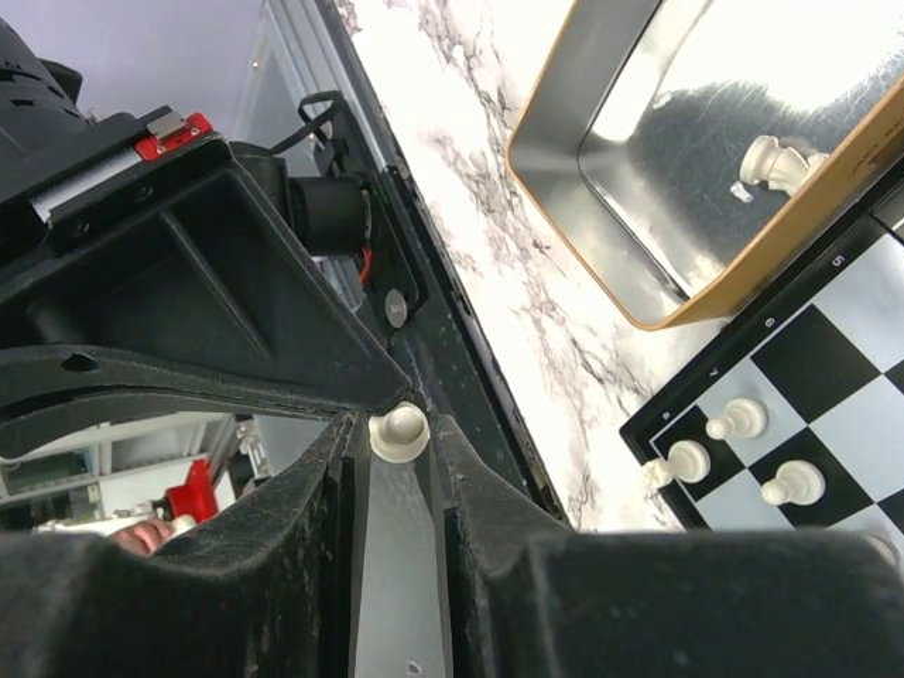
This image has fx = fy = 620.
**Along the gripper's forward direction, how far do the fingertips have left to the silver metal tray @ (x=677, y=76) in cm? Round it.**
17 centimetres or so.

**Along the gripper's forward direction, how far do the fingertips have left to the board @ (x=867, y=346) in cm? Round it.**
5 centimetres or so.

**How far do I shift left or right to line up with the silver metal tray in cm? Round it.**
That's 11 centimetres right.

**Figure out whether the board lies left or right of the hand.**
The board? right.

